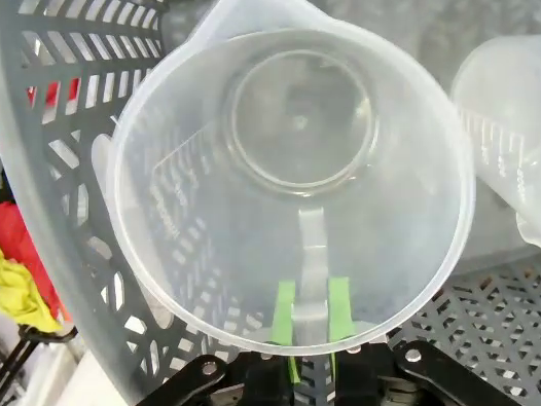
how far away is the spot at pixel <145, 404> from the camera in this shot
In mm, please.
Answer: Its depth is about 88 millimeters.
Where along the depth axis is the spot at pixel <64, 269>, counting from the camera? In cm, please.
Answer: It's roughly 9.9 centimeters from the lens.
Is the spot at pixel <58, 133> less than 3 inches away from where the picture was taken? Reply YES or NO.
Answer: NO
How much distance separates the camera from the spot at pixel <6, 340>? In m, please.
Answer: 1.586 meters, roughly.
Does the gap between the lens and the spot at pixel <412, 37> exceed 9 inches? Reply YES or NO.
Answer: NO
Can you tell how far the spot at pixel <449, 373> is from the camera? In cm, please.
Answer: The camera is 8.6 centimeters from the spot at pixel <449, 373>.
